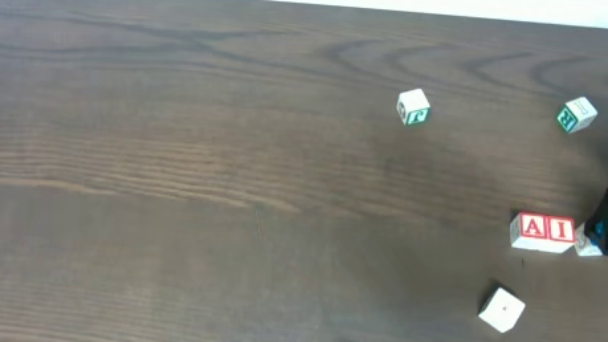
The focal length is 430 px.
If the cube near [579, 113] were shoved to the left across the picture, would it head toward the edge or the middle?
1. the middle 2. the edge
1. the middle
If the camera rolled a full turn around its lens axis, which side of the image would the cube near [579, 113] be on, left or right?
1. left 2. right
2. right
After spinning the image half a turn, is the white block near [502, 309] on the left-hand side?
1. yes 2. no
1. yes
